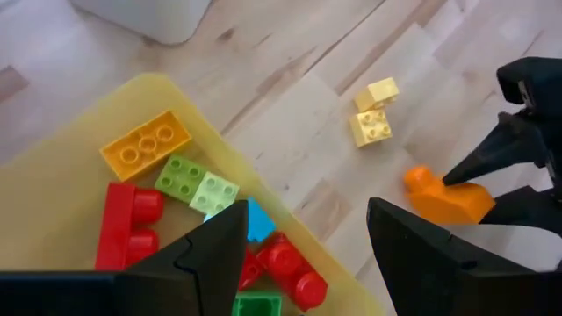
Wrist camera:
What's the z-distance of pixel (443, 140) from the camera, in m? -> 0.326 m
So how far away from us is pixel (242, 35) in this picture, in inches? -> 11.7 in
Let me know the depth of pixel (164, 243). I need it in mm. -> 241 mm
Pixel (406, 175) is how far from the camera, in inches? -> 11.7 in
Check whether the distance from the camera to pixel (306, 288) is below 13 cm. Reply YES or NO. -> NO
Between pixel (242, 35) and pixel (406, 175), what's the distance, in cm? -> 22.5 cm
